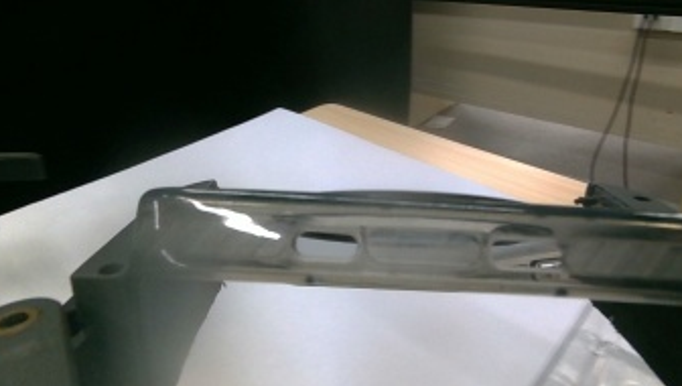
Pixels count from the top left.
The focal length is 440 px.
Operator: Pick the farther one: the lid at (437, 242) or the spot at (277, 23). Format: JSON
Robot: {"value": "spot at (277, 23)"}
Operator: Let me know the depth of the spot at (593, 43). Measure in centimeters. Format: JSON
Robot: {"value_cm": 128.8}
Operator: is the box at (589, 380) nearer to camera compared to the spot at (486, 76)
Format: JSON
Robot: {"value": true}
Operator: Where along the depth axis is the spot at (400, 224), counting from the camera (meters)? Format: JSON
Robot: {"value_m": 0.067}
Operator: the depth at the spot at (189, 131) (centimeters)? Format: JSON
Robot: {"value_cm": 109.0}
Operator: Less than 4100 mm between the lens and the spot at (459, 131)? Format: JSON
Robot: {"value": true}
